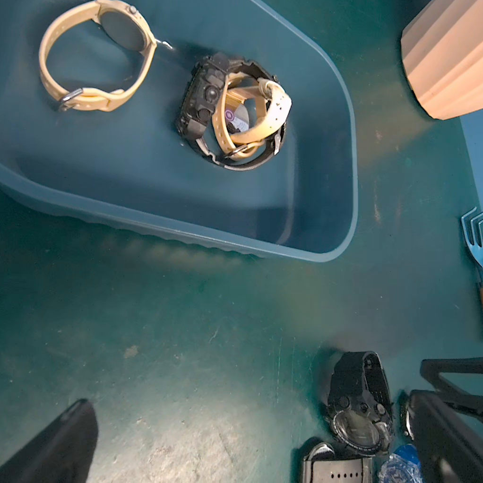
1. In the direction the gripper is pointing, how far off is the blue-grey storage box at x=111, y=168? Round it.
That'd be 13 centimetres.
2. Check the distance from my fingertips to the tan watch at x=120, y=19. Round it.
21 centimetres, roughly.
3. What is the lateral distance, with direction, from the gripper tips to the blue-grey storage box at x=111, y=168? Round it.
For the blue-grey storage box at x=111, y=168: 9 centimetres to the left.
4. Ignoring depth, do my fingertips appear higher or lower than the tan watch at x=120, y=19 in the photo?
The fingertips are lower in the photo.
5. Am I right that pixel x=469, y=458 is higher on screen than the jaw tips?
No.
